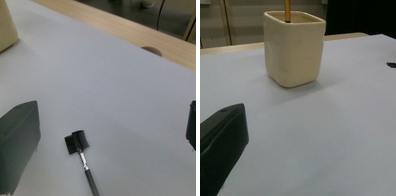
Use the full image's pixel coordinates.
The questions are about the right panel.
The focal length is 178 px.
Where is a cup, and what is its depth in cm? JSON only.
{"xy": [294, 49], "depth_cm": 26.5}
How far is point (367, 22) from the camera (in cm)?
135.8
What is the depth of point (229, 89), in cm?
29.2
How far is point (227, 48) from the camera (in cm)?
47.6
